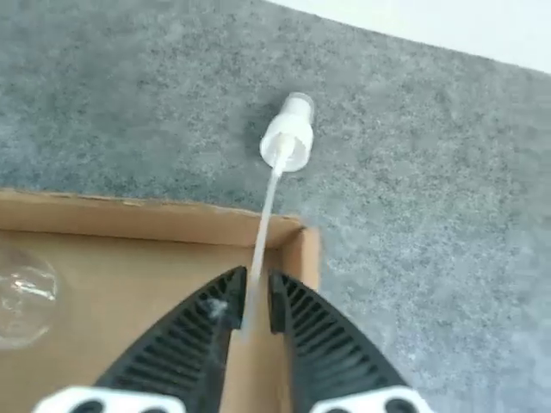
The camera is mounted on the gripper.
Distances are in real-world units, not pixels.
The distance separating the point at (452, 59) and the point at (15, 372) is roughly 10.8 in.
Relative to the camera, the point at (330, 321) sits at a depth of 4.0 in.
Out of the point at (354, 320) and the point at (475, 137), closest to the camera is the point at (354, 320).
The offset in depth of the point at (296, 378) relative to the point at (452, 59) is -5.9 in.
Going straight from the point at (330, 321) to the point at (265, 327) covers 3.2 in.
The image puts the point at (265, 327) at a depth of 7.0 in.
